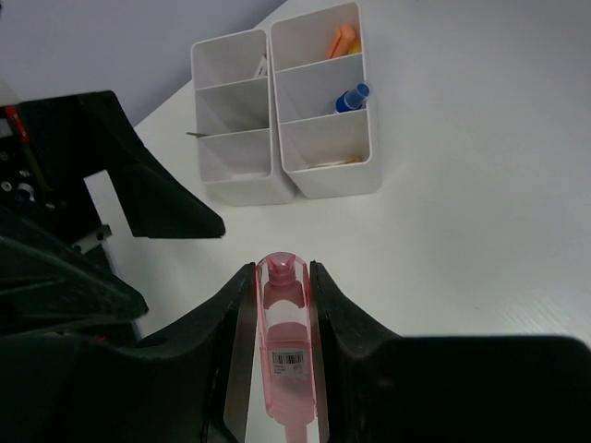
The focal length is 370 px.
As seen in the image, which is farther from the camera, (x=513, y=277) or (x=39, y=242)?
(x=513, y=277)

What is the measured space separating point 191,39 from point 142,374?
2.107 feet

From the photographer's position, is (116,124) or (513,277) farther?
(513,277)

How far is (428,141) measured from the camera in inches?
16.42

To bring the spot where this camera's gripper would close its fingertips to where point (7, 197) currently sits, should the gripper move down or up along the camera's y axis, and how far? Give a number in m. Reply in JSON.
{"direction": "up", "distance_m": 0.034}

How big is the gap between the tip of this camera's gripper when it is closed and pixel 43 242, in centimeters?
10.8

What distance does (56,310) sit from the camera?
0.567ft

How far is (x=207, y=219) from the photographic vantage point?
0.235 m

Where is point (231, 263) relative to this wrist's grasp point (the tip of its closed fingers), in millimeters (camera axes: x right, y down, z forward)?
(-75, 29, 298)

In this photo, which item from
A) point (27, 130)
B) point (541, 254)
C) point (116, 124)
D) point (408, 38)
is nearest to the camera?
point (27, 130)

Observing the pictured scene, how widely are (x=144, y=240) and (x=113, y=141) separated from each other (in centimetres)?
30.5

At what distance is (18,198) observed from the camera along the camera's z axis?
198 mm

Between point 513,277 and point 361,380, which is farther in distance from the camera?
point 513,277

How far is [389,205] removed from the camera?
40.5 cm

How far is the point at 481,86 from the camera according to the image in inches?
16.52

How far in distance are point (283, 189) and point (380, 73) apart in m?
0.209

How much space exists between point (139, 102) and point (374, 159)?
1.478 ft

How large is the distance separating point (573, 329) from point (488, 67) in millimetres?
299

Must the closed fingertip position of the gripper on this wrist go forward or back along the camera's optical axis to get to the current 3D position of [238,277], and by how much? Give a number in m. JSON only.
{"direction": "back", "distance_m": 0.023}

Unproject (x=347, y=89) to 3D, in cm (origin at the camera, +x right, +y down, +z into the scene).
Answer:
(5.4, -14.5, 38.9)

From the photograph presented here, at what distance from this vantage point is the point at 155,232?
0.824 feet

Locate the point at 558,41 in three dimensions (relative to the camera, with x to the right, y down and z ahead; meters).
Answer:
(0.296, -0.208, 0.409)

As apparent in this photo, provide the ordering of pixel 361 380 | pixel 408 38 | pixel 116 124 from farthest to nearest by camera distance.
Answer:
pixel 408 38 > pixel 116 124 > pixel 361 380

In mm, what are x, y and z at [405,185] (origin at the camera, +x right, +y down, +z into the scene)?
(121, -43, 406)

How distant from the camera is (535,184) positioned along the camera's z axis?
36.1cm

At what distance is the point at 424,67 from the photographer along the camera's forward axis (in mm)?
455

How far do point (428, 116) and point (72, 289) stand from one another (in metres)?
0.400
